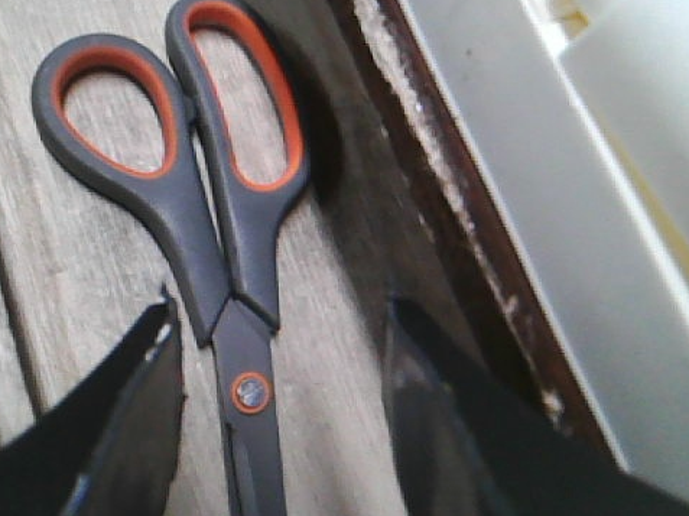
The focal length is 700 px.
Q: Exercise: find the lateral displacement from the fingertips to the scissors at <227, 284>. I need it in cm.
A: For the fingers to line up with the scissors at <227, 284>, the hand should shift 1.8 cm left.
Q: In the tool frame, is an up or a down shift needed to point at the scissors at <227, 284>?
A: In the gripper frame, the vertical direction toward the scissors at <227, 284> is down.
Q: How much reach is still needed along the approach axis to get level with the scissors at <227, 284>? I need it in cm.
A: Measured along the approach axis, the fingertips are short of the scissors at <227, 284> by 7.1 cm.
